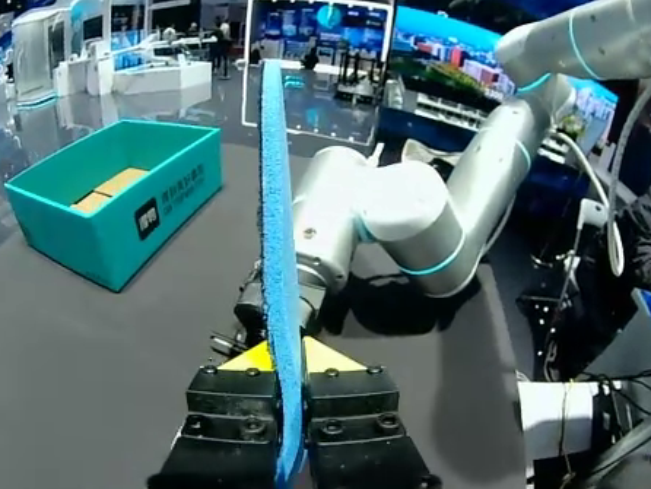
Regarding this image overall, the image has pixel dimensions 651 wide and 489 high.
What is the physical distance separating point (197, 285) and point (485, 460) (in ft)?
1.534

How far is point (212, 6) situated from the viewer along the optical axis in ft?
15.158

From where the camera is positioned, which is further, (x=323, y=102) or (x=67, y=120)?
(x=323, y=102)

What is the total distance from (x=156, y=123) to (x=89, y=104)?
4.609m

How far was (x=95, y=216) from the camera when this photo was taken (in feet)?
1.019

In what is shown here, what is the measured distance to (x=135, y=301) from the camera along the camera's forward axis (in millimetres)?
385

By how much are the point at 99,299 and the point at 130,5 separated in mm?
6104

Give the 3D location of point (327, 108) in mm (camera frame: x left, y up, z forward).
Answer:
(-50, 1968, 4196)

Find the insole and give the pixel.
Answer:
[275, 244]

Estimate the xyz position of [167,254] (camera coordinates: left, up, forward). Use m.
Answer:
(0.267, -0.020, 0.475)

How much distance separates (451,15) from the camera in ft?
5.072

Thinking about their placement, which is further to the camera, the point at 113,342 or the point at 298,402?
the point at 113,342

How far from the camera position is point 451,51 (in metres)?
1.636

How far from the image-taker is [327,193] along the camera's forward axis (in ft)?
1.182

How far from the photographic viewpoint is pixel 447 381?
0.362m

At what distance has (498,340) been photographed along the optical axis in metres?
0.422

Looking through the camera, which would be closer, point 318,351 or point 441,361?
point 318,351

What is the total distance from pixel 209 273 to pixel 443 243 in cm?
34.2
